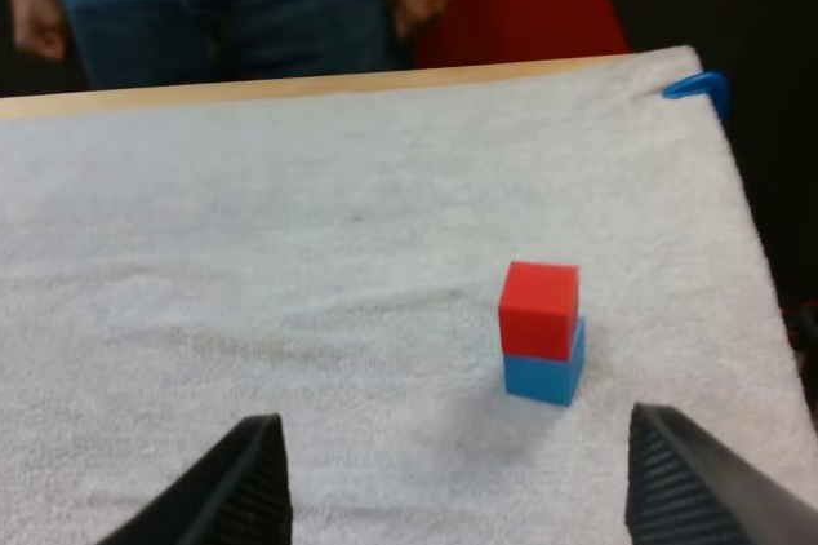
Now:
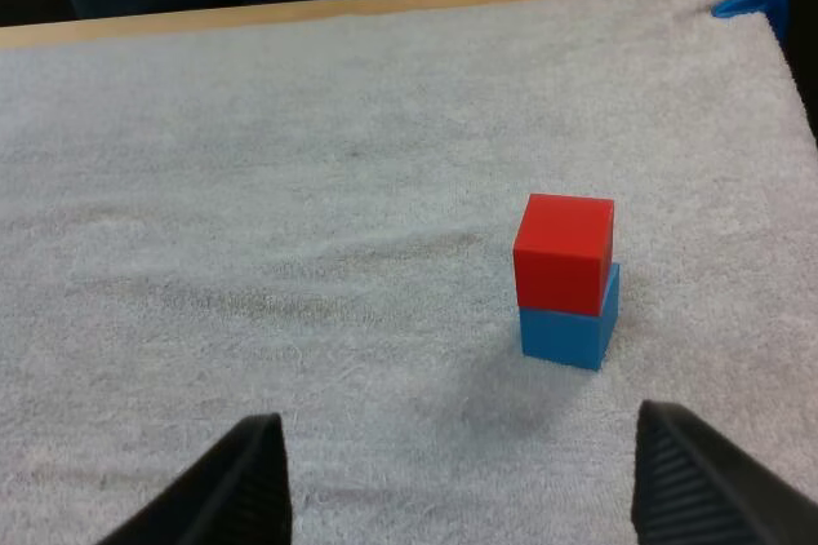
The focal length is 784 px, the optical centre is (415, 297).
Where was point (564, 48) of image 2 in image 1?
[536, 125]
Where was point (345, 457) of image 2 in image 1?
[358, 482]
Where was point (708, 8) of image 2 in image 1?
[660, 90]
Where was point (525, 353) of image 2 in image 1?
[509, 392]
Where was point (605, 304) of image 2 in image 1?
[574, 351]
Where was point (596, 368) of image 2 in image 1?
[568, 405]
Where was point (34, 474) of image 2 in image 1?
[89, 500]
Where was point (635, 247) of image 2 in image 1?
[598, 302]
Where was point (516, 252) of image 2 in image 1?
[500, 309]
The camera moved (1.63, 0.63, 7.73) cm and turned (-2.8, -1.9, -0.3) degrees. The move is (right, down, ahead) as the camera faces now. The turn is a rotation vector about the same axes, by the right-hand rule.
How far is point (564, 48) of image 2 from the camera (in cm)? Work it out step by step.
Same point in image 1: (536, 125)
Lens distortion: small
Without the rotation = (536, 125) rotated by (2.8, 1.9, 0.3) degrees = (565, 84)
Parallax in y = 84 - 48 = 36 px
Pixels from centre = 84 - 297 = -213 px
Depth = (focal length * move down - pixels from centre * move ahead) / parallax = (784 * 0.63 - (-213) * 7.73) / 36 = (493.92 - (-1646.49)) / 36 = 2140.41 / 36 = 59.5 cm
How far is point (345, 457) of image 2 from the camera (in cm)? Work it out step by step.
Same point in image 1: (358, 482)
Lens distortion: small
Without the rotation = (358, 482) rotated by (2.8, 1.9, 0.3) degrees = (384, 441)
Parallax in x = 384 - 345 = 39 px
Pixels from centre = 384 - 415 = -31 px
Depth = (focal length * move right - pixels from centre * move ahead) / parallax = (784 * 1.63 - (-31) * 7.73) / 39 = (1277.92 - (-239.63)) / 39 = 1517.55 / 39 = 38.9 cm
